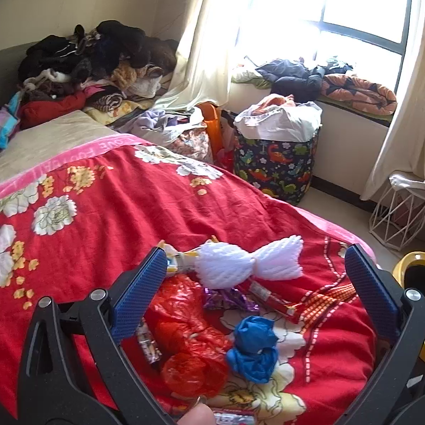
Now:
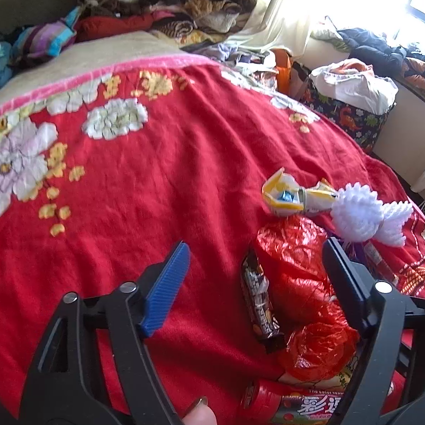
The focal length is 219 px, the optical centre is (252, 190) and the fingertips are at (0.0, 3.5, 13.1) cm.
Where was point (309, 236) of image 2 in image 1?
[183, 290]
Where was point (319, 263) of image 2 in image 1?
[185, 310]
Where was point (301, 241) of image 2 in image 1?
[175, 295]
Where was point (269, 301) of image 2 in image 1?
[149, 339]
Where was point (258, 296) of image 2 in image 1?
[140, 336]
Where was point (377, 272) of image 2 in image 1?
[267, 307]
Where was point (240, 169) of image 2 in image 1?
[136, 245]
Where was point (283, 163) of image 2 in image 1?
[174, 231]
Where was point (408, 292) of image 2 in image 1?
[315, 317]
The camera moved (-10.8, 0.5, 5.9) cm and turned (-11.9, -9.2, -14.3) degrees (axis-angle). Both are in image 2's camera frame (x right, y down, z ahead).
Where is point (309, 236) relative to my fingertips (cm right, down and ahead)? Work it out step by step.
Match in image 1: (183, 290)
Lens distortion: too large to triangulate
Estimated depth ~ 17.6 cm
Right of the camera ~ 4.7 cm
Down from the camera ~ 3.8 cm
Offset = (right, down, depth) - fingertips = (4.7, 3.8, 17.6) - (0.0, 3.5, 13.1) = (4.7, 0.3, 4.5) cm
Between the fingers? no
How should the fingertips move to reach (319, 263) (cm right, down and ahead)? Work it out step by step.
Match in image 1: (185, 310)
Lens distortion: too large to triangulate
Estimated depth ~ 15.4 cm
Right of the camera ~ 5.1 cm
Down from the camera ~ 5.5 cm
Offset = (right, down, depth) - fingertips = (5.1, 5.5, 15.4) - (0.0, 3.5, 13.1) = (5.1, 2.0, 2.3) cm
Between the fingers? no
